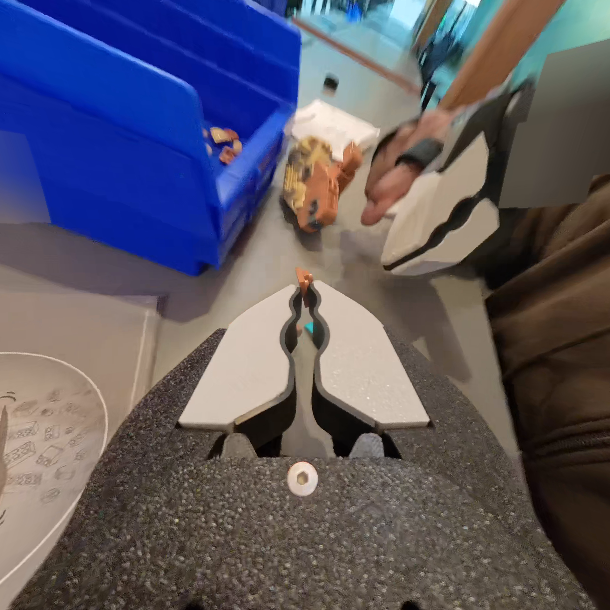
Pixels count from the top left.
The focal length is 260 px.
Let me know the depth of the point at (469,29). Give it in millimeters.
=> 3953 millimeters.
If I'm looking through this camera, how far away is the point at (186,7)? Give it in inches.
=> 8.8 inches.
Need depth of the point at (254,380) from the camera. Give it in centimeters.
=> 7.5 centimeters.
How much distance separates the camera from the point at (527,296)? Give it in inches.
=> 11.2 inches.
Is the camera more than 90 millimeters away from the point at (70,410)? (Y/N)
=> Y.
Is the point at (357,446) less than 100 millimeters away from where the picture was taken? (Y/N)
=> Y.
